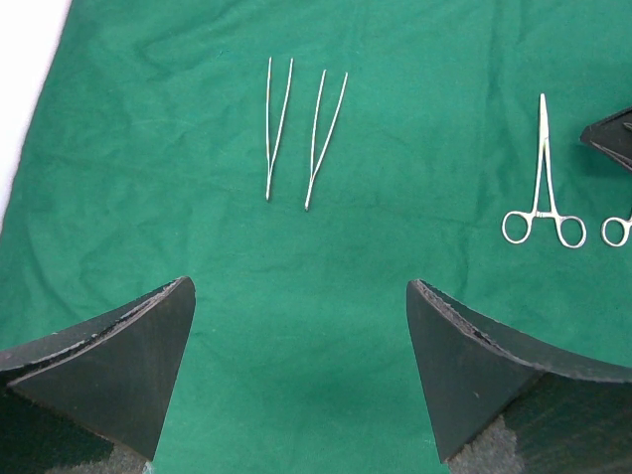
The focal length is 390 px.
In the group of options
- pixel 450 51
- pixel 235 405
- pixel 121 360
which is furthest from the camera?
pixel 450 51

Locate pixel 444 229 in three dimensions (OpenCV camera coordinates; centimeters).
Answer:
(11.1, -0.7, 33.8)

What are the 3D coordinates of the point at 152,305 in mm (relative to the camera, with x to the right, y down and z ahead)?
(-47, 20, 112)

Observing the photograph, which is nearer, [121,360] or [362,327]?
[121,360]

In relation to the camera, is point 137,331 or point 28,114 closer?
point 137,331

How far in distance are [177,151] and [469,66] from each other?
0.282m

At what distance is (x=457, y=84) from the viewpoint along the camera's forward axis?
35.9 centimetres

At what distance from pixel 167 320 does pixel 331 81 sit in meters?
0.303

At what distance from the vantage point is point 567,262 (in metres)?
0.328

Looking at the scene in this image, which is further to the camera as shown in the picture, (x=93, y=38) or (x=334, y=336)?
(x=93, y=38)

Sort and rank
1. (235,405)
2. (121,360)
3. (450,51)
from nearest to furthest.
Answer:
(121,360)
(235,405)
(450,51)

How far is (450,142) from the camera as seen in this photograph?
35.0 centimetres

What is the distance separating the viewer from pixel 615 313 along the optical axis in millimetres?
320

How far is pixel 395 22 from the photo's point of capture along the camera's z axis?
373 mm

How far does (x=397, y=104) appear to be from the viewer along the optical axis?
359 millimetres

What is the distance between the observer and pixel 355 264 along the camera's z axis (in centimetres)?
33.6

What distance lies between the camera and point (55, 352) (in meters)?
0.077

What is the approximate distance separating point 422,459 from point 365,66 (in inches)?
13.58

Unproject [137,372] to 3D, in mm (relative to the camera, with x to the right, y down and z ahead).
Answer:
(-47, 36, 102)

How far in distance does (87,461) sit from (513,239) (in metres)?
0.336

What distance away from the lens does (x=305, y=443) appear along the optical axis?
0.313 meters

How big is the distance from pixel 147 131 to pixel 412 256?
10.56 inches

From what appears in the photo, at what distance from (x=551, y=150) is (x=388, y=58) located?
169mm
